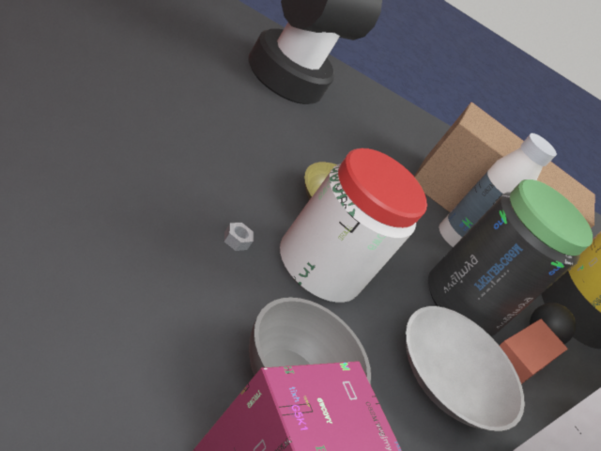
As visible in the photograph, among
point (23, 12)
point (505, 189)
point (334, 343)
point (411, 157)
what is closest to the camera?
point (334, 343)

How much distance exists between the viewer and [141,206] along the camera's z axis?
1.624 ft

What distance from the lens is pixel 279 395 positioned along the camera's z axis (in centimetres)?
31.5

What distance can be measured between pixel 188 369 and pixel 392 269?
24.4 centimetres

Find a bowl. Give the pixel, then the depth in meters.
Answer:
[463, 369], 0.547 meters

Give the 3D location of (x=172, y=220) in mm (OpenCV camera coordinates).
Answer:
(-94, -4, 501)

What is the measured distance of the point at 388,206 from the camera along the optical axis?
46.5cm

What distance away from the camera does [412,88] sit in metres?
3.262

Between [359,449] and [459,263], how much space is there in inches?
11.27

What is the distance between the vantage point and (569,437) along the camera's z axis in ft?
1.269

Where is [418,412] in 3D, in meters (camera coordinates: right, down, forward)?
(0.085, 0.135, 0.492)

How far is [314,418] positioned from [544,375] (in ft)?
1.190

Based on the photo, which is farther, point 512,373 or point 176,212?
point 512,373

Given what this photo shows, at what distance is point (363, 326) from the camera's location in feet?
1.733

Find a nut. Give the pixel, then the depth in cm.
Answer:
[238, 236], 52.6 cm

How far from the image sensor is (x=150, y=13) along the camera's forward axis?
70.1cm

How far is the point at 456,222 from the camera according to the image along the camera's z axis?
0.674m

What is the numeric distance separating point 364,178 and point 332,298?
10.0 centimetres

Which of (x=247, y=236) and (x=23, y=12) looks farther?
(x=23, y=12)
